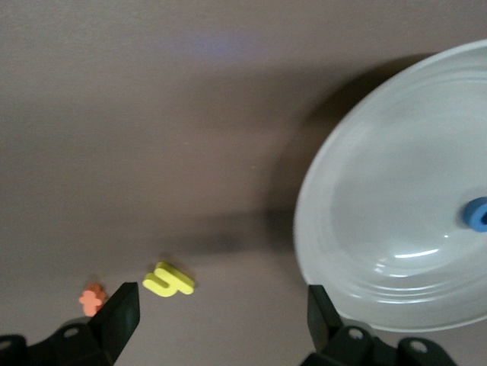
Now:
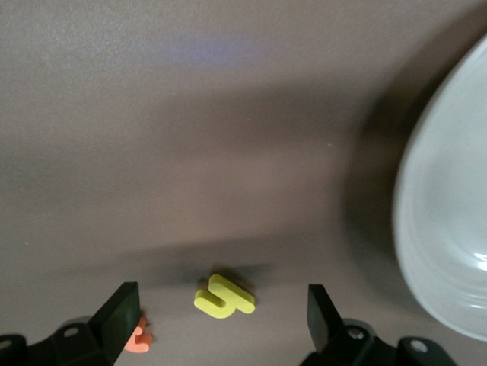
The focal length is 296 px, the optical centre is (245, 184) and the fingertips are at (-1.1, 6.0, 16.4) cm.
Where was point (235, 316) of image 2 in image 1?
[176, 296]
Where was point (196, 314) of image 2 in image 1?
[146, 291]
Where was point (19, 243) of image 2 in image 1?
out of view
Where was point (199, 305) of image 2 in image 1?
[148, 285]
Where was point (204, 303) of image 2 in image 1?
[151, 284]
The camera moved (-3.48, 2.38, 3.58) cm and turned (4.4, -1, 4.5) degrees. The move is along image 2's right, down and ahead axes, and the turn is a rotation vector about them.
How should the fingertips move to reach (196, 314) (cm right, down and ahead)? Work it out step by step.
Same point in image 1: (146, 291)
Lens distortion: small
Corrected for the turn = (146, 291) rotated by (-4.4, 1, -4.5) degrees = (158, 324)
Shift in x = 158 - 196 = -38 px
Pixels from centre = 158 - 245 = -87 px
Depth = (focal length · move right - pixels from centre · move ahead) / shift = (296 · (-3.48) - (-87) · 3.58) / (-38) = (-1030.08 - (-311.46)) / (-38) = -718.62 / (-38) = 18.9 cm
Right of the camera = (x - centre x) · depth / focal length = (196 - 245) · 18.9 / 296 = -3.1 cm
Down from the camera = (y - centre y) · depth / focal length = (314 - 184) · 18.9 / 296 = 8.3 cm
From the fingertips = (right, down, depth) - fingertips = (-3.1, 8.3, 18.9) - (-1.1, 6.0, 16.4) = (-2.0, 2.3, 2.5) cm
Between the fingers? no
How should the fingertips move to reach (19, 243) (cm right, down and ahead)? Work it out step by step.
Same point in image 1: out of view, so can't triangulate
Estimated depth ≈ 16.8 cm
Right of the camera ≈ -13.0 cm
Down from the camera ≈ 3.4 cm
From the fingertips = (right, down, depth) - fingertips = (-13.0, 3.4, 16.8) - (-1.1, 6.0, 16.4) = (-11.9, -2.6, 0.4) cm
Between the fingers? no
